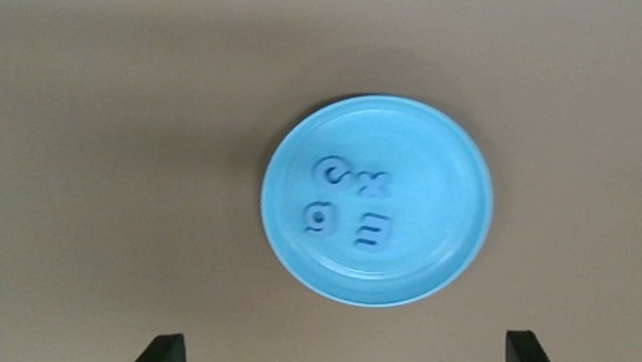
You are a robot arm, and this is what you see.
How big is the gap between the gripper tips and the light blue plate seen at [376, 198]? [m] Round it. ~0.32 m
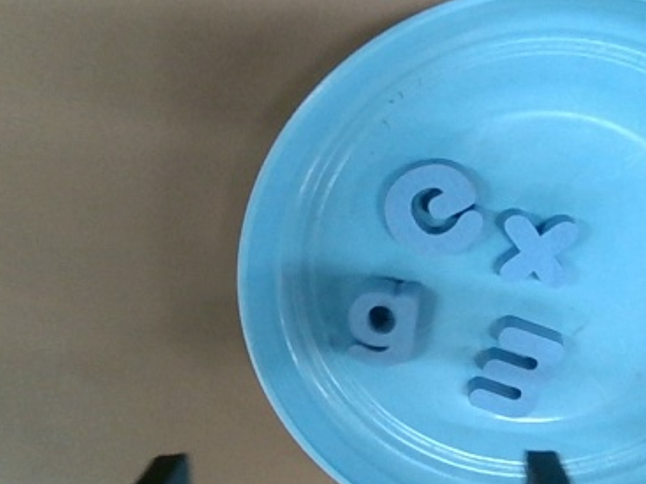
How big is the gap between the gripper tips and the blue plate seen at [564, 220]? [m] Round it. ~0.11 m
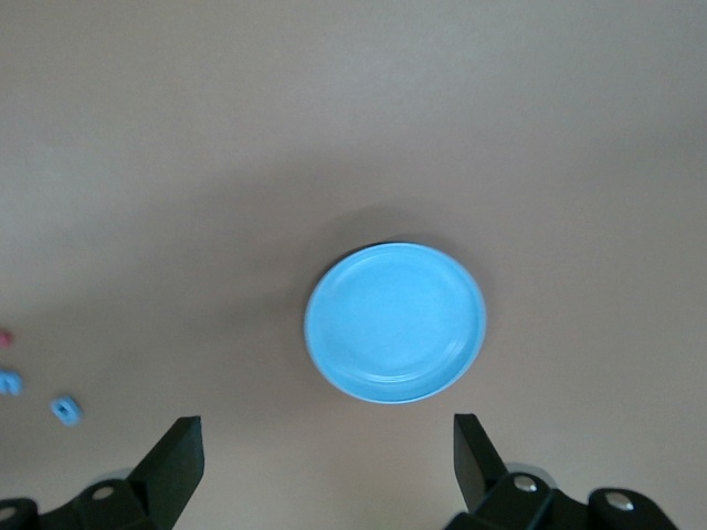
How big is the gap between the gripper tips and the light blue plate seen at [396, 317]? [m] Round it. ~0.33 m
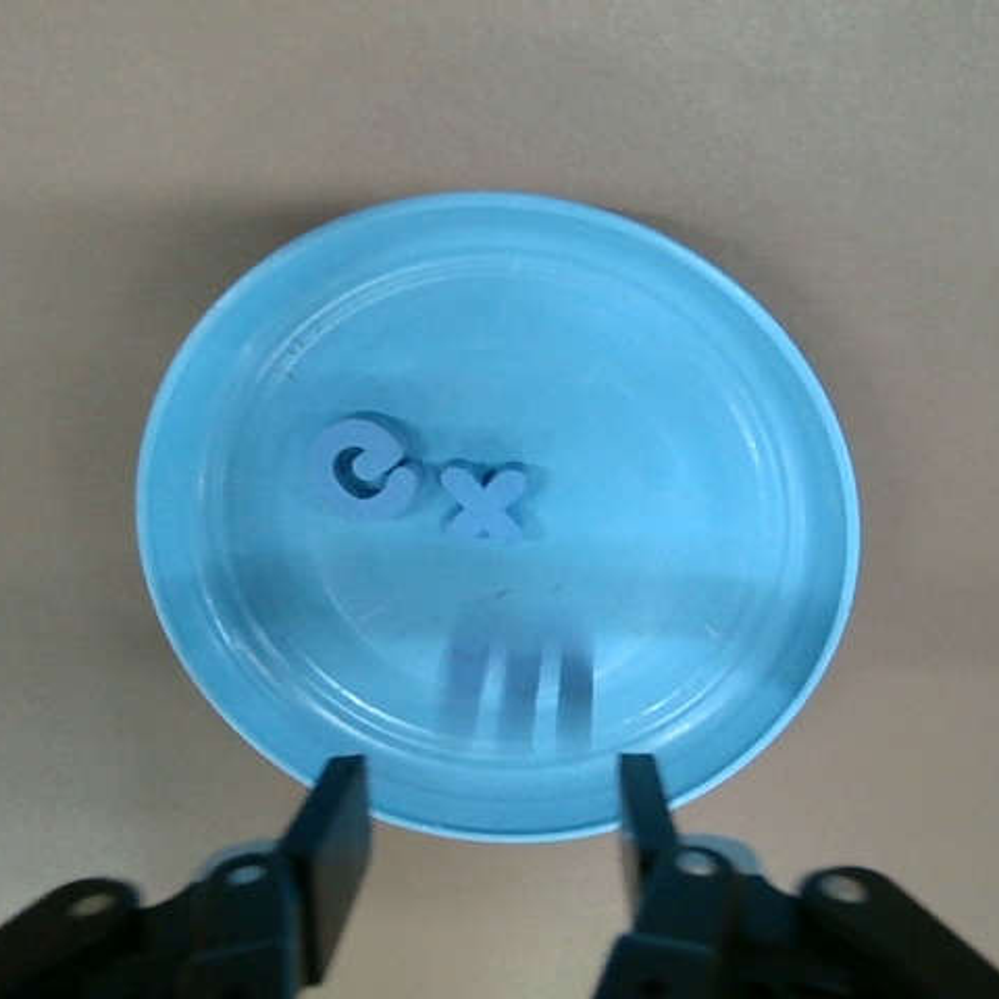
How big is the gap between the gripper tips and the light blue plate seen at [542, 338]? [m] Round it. ~0.12 m
